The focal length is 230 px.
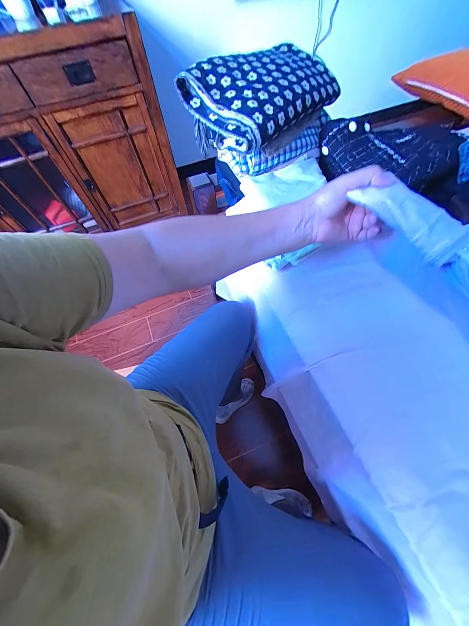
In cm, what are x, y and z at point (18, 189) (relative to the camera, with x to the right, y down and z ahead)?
(-97.0, -55.1, 104.1)

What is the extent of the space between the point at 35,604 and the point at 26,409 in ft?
0.35

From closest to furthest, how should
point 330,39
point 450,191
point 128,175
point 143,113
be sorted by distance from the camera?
point 450,191 < point 143,113 < point 128,175 < point 330,39

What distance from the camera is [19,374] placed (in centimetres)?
16.8

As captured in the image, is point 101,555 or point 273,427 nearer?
point 101,555

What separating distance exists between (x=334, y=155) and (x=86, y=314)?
2.029 ft

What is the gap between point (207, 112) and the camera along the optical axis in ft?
1.50

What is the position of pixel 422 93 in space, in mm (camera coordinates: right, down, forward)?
(706, -823, 873)

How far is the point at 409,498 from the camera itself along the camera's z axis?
0.37 m

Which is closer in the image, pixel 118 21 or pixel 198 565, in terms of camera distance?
pixel 198 565

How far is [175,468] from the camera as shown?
290mm

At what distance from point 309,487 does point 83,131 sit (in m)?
1.66

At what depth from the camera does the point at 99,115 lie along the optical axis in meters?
0.96

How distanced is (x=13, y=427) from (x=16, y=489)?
0.04 meters

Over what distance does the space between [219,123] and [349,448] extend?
67.5 cm

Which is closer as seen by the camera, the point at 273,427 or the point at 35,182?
the point at 273,427

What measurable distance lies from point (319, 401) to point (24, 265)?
50.9 cm

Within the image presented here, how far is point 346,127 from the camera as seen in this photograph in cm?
52.2

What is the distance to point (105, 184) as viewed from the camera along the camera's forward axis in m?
1.17

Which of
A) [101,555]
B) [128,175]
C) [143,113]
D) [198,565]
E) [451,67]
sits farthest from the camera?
[128,175]

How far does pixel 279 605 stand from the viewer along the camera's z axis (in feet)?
1.18

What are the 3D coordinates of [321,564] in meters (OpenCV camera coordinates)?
(0.148, 0.428, 0.396)

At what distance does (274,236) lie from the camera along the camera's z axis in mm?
304
